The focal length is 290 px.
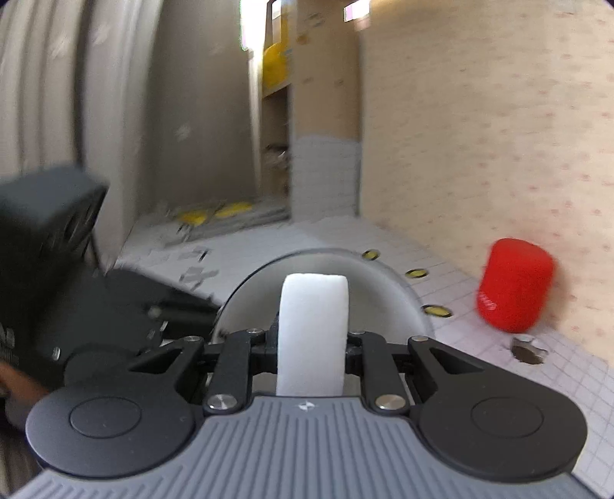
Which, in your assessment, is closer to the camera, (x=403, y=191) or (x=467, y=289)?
(x=467, y=289)

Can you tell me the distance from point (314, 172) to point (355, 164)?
0.086 metres

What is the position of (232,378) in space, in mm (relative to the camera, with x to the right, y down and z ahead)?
(-18, 30, 62)

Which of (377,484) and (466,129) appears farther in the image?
(466,129)

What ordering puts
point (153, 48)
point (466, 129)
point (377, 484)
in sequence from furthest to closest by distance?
point (153, 48), point (466, 129), point (377, 484)

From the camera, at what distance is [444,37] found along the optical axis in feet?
0.895

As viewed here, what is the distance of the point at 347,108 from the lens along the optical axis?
478 millimetres

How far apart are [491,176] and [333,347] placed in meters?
0.318

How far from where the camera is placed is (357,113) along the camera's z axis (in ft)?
1.605

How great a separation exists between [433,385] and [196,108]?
650 mm

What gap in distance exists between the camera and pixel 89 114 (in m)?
0.306

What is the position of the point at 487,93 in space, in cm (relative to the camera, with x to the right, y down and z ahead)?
(20.9, -18.4, 24.8)

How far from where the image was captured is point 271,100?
23.43 inches

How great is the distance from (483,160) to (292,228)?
1.055ft

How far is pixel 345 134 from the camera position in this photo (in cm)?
49.8

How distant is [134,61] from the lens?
328mm

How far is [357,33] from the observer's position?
0.428 meters

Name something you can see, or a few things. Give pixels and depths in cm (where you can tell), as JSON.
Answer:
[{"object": "red cup", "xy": [514, 284], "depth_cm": 21.5}, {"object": "white sponge", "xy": [313, 330]}]
